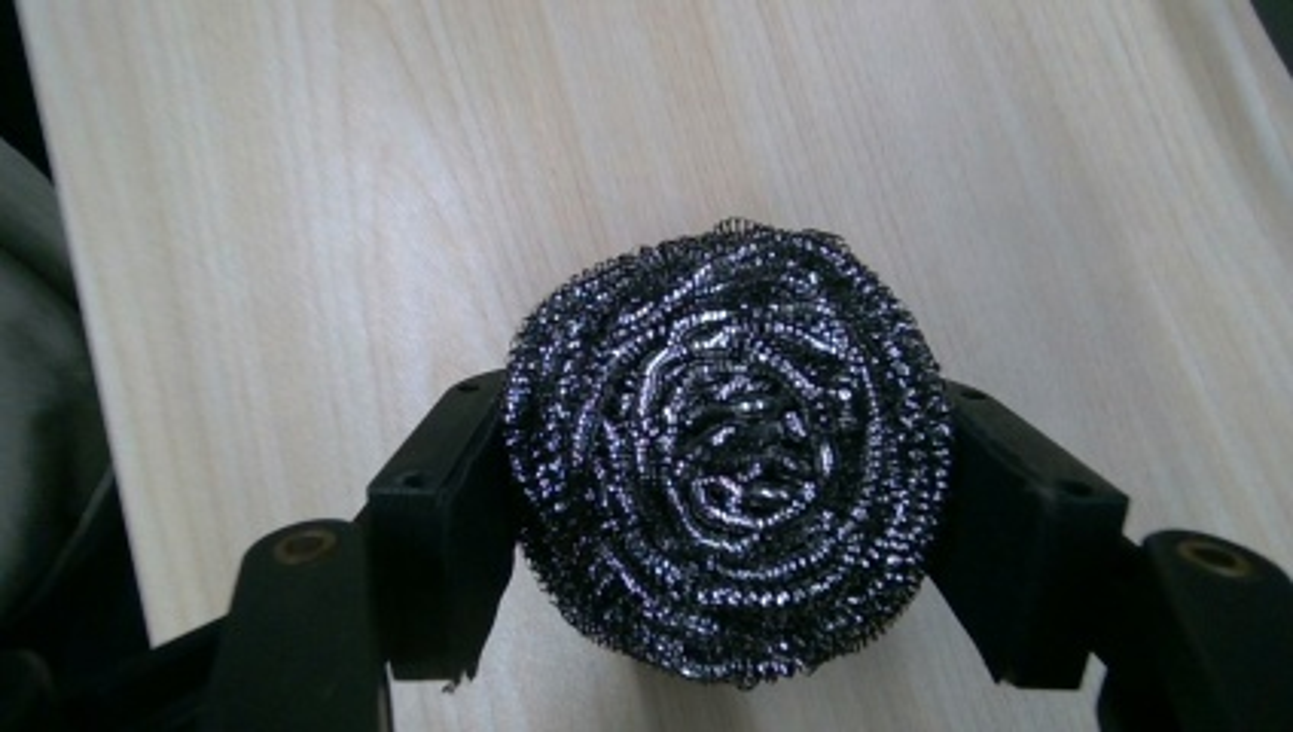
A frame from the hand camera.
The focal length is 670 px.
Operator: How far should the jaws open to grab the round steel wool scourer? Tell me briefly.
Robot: 0.045 m, roughly.
